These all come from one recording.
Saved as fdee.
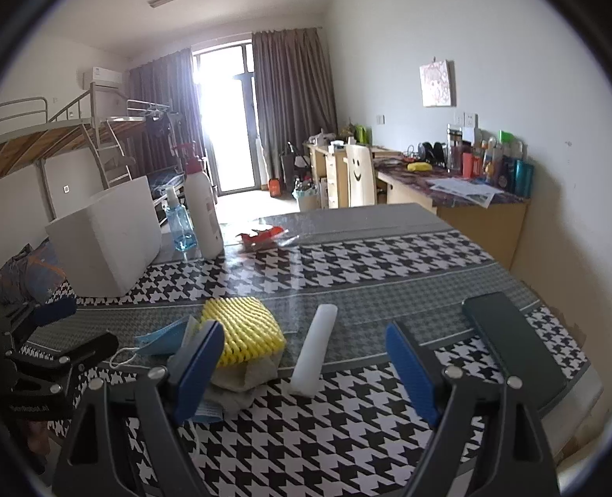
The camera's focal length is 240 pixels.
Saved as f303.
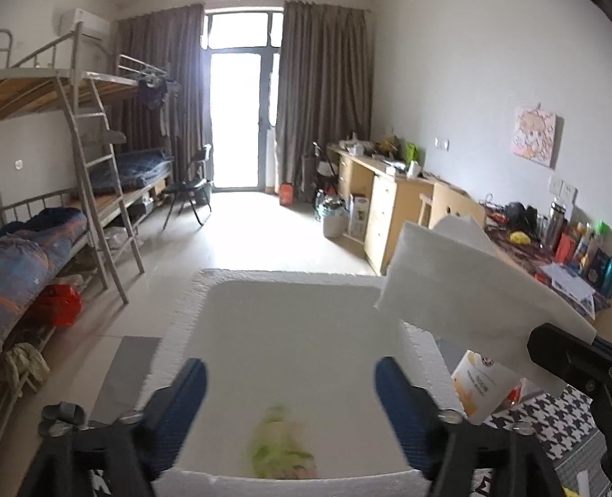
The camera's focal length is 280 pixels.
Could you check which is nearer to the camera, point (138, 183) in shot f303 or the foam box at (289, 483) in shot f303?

the foam box at (289, 483) in shot f303

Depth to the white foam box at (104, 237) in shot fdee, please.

26.9 centimetres

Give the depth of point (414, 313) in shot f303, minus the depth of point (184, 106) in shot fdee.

-280.9 centimetres

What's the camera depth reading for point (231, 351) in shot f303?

21.3 centimetres

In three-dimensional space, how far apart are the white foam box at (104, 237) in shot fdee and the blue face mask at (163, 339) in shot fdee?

21.4 centimetres

